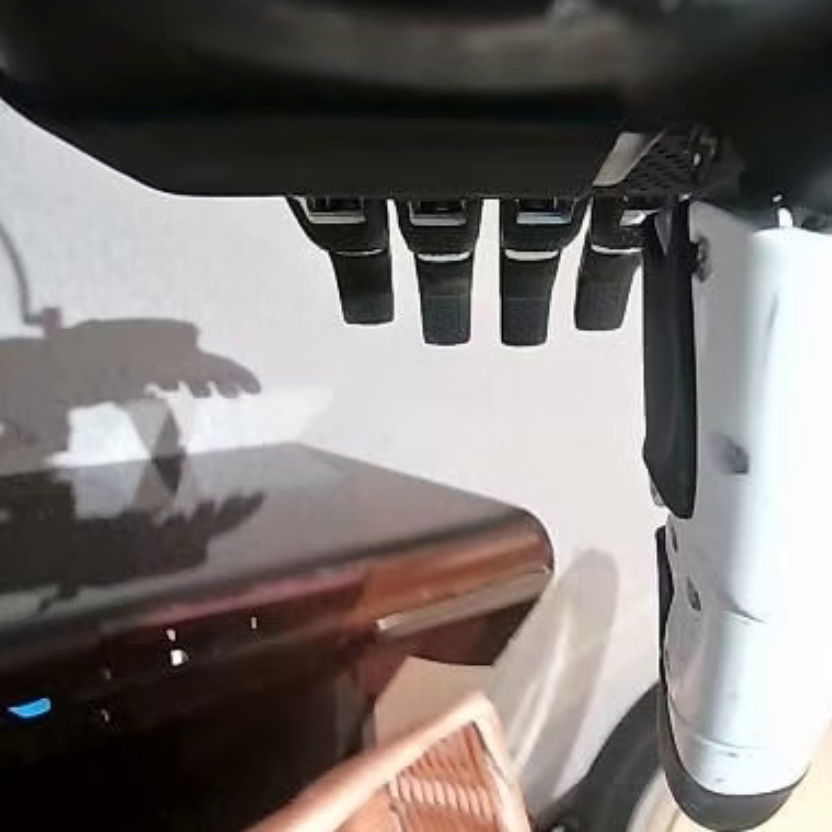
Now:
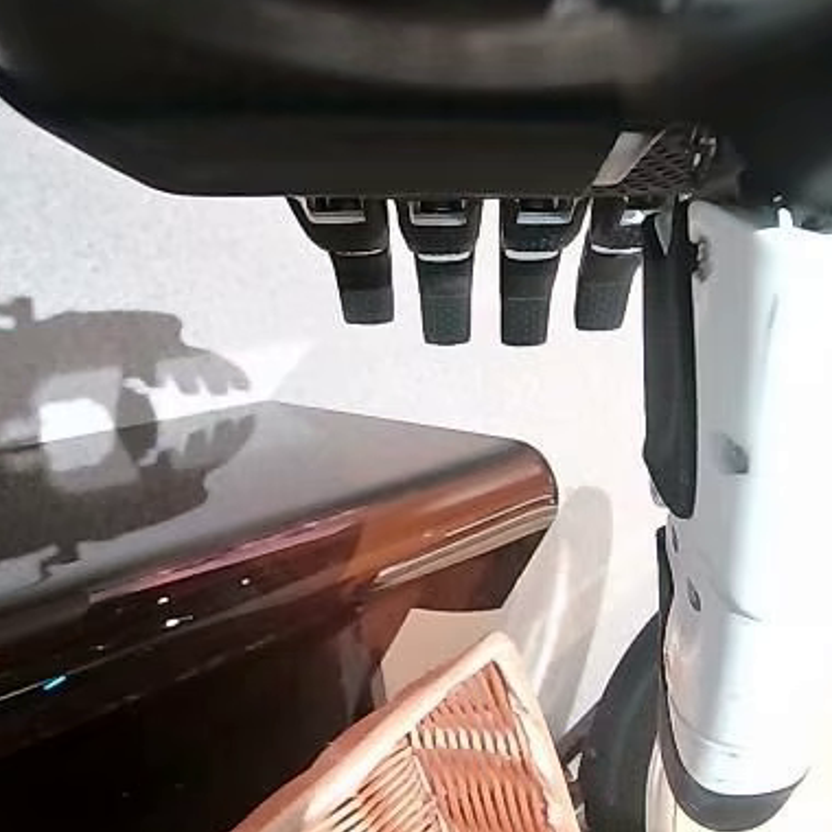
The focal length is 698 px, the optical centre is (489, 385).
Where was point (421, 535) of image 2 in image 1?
[423, 591]
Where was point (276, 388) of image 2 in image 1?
[301, 431]
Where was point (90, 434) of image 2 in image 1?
[122, 456]
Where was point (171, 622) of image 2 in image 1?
[177, 657]
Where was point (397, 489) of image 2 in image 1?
[401, 545]
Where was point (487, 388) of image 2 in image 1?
[496, 450]
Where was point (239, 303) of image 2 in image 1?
[272, 343]
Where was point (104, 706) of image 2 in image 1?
[107, 731]
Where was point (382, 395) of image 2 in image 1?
[399, 442]
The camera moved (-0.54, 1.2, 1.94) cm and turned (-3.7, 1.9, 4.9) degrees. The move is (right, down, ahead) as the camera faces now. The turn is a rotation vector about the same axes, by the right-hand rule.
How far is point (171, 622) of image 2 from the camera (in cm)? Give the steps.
In image 1: (177, 657)
Lens distortion: small
With the camera's turn undone = (177, 657) rotated by (3.7, -1.9, -4.9) degrees = (179, 636)
Parallax in y = 636 − 622 = 14 px
Pixels from centre = 636 − 385 = 251 px
Depth = (focal length × move down − pixels from centre × move ahead) / parallax = (698 × 1.2 − 251 × 1.94) / 14 = (837.6 − 486.94) / 14 = 350.66 / 14 = 25.0 cm
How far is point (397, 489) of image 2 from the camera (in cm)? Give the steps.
In image 1: (401, 545)
Lens distortion: small
With the camera's turn undone = (401, 545) rotated by (3.7, -1.9, -4.9) degrees = (391, 507)
Parallax in y = 507 − 489 = 18 px
Pixels from centre = 507 − 385 = 122 px
Depth = (focal length × move down − pixels from centre × move ahead) / parallax = (698 × 1.2 − 122 × 1.94) / 18 = (837.6 − 236.68) / 18 = 600.92 / 18 = 33.4 cm
